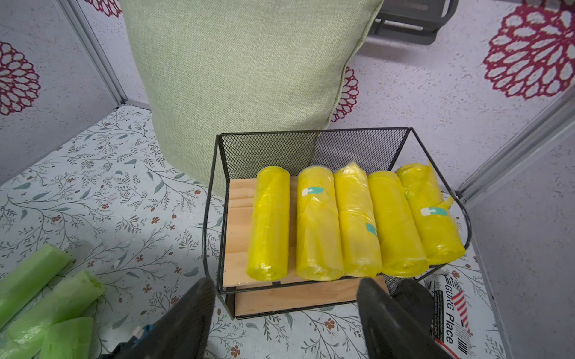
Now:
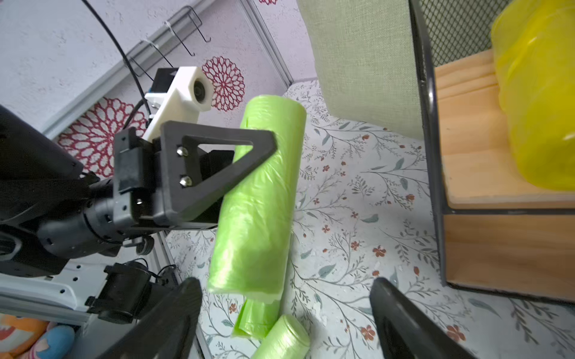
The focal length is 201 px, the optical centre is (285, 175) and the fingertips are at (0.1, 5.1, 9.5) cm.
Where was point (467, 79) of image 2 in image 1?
[248, 196]
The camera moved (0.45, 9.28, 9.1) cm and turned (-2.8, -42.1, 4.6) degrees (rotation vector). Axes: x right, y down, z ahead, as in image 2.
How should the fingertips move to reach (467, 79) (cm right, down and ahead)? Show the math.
Match in image 1: (248, 196)
Lens distortion: small, but non-square pixels can throw off triangulation
Estimated depth ~ 18.5 cm
Right of the camera ~ 16.8 cm
Down from the camera ~ -8.3 cm
From the fingertips = (right, down, depth) - fingertips = (16.8, -8.3, 18.5) - (0.1, 5.1, 9.5) = (16.7, -13.4, 9.0) cm
Would closing now pinch that exact spot? no
